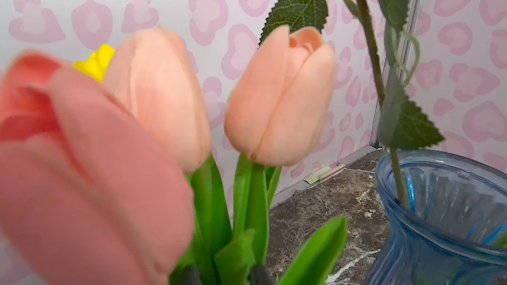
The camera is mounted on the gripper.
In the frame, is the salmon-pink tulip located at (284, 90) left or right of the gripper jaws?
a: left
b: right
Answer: b
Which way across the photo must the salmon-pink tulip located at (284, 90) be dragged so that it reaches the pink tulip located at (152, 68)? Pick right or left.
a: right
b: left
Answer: b
